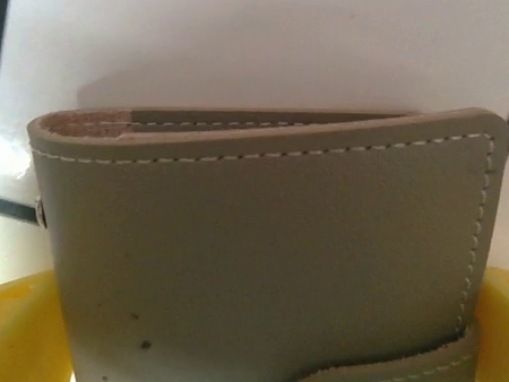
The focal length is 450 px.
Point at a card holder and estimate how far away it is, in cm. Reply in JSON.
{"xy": [270, 246], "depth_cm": 6.6}
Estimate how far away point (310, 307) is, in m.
0.069
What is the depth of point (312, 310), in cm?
7.0
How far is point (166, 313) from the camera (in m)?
0.070
